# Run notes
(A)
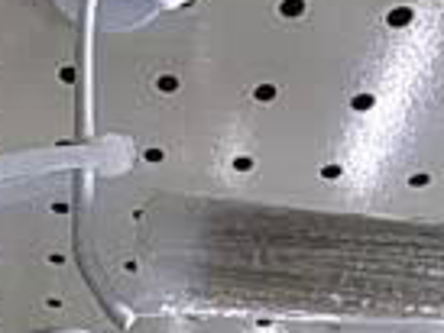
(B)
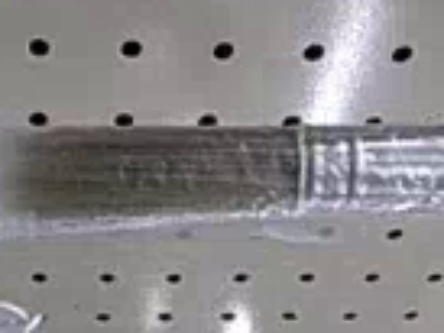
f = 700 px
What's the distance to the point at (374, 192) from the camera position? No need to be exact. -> roughly 13 cm
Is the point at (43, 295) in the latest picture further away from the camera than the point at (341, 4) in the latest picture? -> yes
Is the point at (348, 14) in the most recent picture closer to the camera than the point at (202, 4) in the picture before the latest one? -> no
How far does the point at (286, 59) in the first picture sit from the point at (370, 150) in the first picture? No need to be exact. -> roughly 5 cm
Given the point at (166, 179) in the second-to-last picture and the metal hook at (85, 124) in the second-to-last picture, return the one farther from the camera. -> the point at (166, 179) in the second-to-last picture
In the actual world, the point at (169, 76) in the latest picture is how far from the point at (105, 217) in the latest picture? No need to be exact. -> roughly 11 cm
